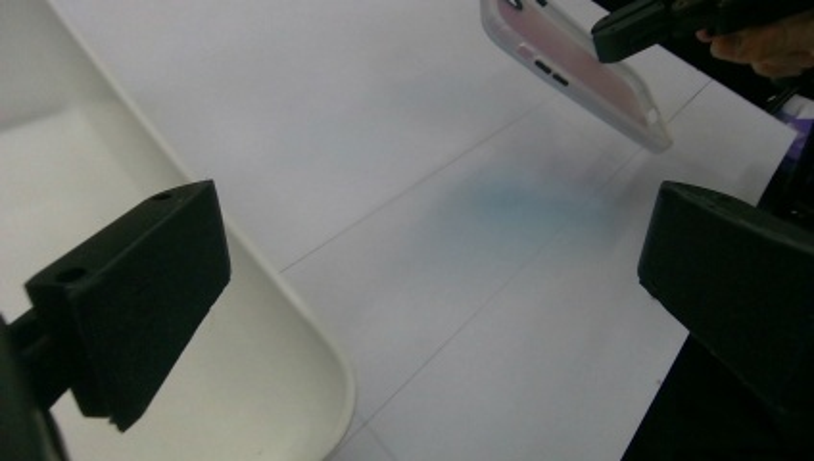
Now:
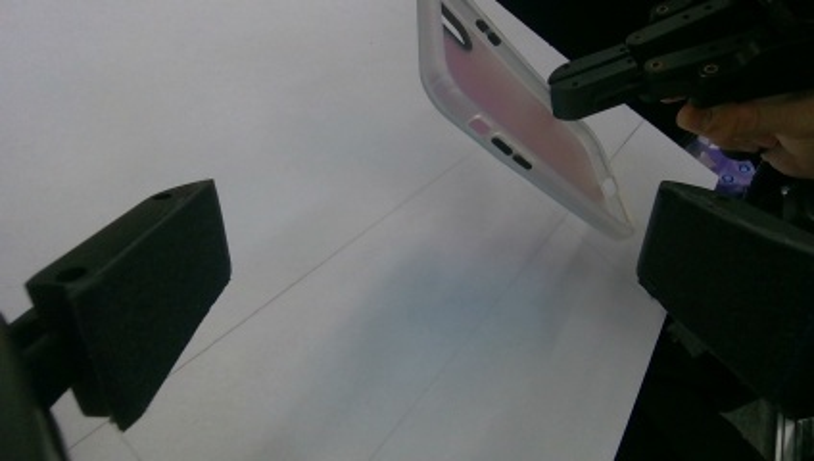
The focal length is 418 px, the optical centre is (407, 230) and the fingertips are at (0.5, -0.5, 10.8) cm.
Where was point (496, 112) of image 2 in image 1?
[540, 45]
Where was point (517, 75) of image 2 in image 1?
[564, 30]
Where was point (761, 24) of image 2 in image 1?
out of view
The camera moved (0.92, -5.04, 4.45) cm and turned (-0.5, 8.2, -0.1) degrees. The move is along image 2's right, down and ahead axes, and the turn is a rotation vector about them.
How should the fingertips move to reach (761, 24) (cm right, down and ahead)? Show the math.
Match in image 1: out of view, so can't triangulate
Depth by eye ≈ 19.3 cm
Right of the camera ≈ 16.5 cm
Down from the camera ≈ -9.6 cm
Offset = (right, down, depth) - fingertips = (16.5, -9.6, 19.3) - (0.5, -0.5, 10.8) = (16.0, -9.1, 8.5) cm
If I closed now, would that point be between the fingertips? no
